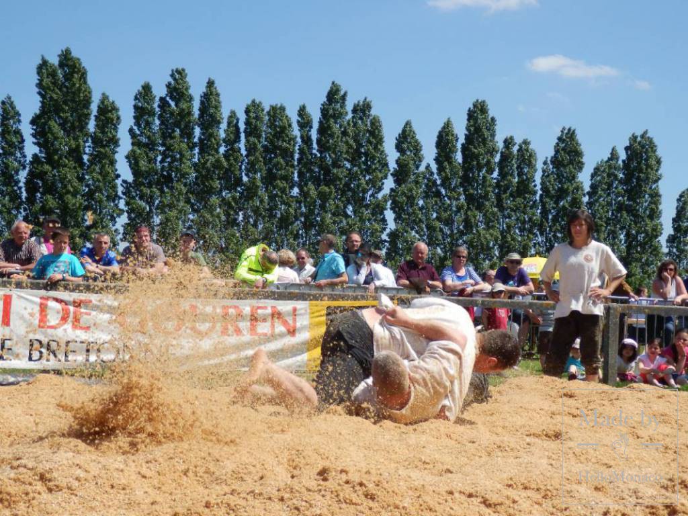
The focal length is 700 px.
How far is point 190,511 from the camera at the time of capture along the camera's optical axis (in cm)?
314

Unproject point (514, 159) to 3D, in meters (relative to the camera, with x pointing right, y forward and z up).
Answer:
(9.82, 40.25, 5.65)

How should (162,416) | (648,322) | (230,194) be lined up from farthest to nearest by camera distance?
(230,194) > (648,322) > (162,416)

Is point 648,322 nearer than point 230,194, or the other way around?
point 648,322

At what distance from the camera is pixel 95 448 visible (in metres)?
3.78

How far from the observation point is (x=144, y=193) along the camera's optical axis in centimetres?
3406

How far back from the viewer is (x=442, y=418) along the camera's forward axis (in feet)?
16.1

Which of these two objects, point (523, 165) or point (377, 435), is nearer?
point (377, 435)

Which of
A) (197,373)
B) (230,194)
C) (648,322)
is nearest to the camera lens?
(197,373)

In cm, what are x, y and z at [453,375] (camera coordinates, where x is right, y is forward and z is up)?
(73, 466, -78)

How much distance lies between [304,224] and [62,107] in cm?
1313

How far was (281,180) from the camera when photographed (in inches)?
1468

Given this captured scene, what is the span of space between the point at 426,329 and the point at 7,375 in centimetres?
472

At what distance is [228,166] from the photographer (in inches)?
1422

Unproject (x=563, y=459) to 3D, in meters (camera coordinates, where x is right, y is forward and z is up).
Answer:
(1.31, 4.19, -1.20)

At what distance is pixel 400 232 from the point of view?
3750 centimetres

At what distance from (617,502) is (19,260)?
832cm

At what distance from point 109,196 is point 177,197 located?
10.5 feet

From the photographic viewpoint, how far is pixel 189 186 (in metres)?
35.3

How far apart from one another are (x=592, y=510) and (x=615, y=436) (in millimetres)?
1669

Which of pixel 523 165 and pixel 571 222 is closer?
pixel 571 222

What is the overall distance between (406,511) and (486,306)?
6202mm

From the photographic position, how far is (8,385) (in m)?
6.96
